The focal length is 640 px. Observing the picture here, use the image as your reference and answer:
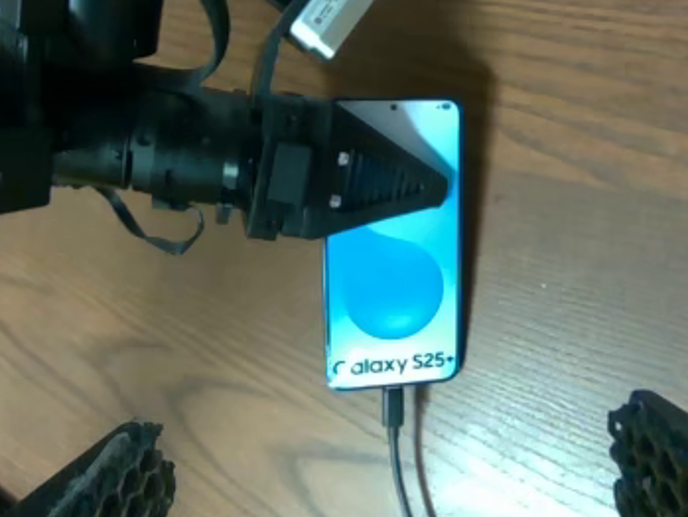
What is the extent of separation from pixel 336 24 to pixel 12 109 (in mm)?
142

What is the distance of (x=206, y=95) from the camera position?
299 mm

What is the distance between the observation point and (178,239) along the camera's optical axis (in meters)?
0.488

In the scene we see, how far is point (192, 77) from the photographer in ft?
1.002

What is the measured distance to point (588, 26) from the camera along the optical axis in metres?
0.326

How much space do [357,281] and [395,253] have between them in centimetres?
2.5

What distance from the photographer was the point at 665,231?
309 millimetres

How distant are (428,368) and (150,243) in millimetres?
253

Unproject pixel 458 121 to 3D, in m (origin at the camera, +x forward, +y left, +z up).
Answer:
(0.347, -0.063, 0.076)

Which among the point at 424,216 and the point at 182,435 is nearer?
the point at 424,216

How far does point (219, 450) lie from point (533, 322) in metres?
0.249

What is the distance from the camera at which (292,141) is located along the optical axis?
283 millimetres

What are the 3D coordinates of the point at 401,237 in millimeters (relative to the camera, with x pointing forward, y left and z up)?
(349, -32, 12)

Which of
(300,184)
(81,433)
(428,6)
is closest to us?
(300,184)

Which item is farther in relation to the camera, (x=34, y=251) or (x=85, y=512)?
(x=34, y=251)

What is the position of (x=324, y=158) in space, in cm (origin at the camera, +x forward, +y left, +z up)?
(30.0, 0.9, 4.7)

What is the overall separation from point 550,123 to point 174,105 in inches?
7.65

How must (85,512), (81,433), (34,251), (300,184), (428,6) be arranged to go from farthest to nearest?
(34,251) → (81,433) → (428,6) → (300,184) → (85,512)

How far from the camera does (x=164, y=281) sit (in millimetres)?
496

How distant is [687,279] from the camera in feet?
0.998

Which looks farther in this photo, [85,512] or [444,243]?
[444,243]

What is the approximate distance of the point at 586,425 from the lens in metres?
0.331

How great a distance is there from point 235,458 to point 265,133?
26.4 centimetres
